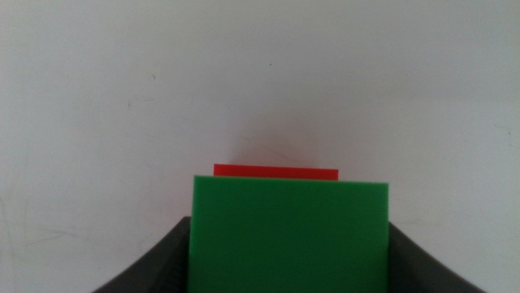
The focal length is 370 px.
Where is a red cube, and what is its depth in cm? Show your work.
Location: (276, 172)
Edges: (214, 169), (338, 174)
Size in pixels = √((338 − 214)² + (174 − 169)²) = 124 px
True size ≈ 6.6 cm
Distance = focal length × true size / size in pixels = 370 × 6.6 / 124 = 19.7 cm
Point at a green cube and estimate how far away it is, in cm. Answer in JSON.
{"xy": [288, 232], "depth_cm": 10.4}
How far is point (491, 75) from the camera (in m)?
0.202
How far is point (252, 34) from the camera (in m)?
0.202
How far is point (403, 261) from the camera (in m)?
0.089
